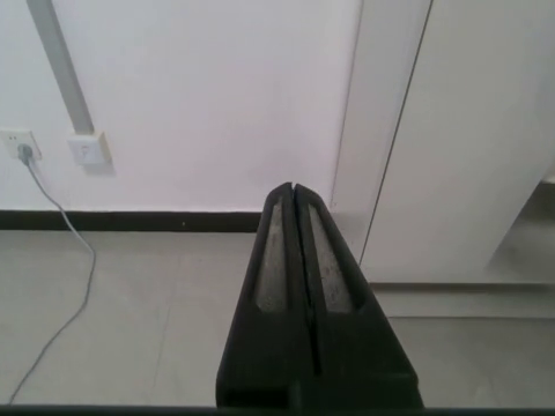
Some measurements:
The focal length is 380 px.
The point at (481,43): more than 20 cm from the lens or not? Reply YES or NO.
YES.

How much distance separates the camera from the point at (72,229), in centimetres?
About 79.7 cm.

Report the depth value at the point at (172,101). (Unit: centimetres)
About 64.9 cm.

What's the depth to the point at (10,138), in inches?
About 26.7 in.

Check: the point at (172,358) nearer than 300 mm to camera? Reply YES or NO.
NO.

